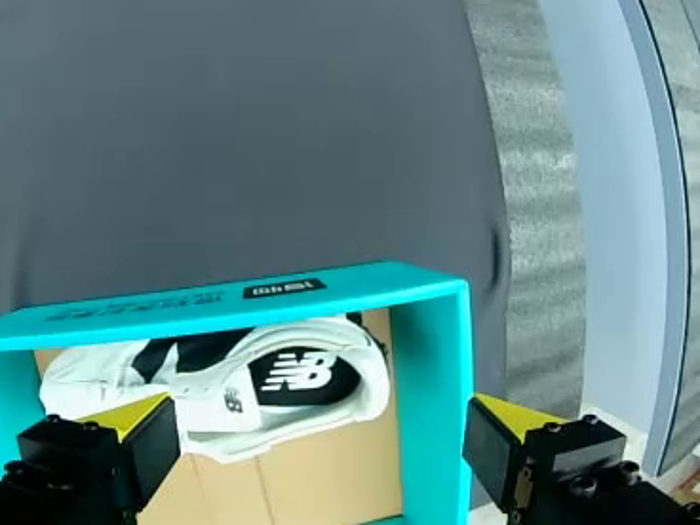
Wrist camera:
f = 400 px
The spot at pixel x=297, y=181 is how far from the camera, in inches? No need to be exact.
14 inches.
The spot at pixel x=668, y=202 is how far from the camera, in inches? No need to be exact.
21 inches.
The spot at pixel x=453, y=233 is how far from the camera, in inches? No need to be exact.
15 inches.
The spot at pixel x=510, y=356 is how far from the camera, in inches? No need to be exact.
16 inches.
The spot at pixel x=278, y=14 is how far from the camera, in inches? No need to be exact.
13 inches.
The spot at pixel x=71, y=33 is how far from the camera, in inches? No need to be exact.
11 inches.
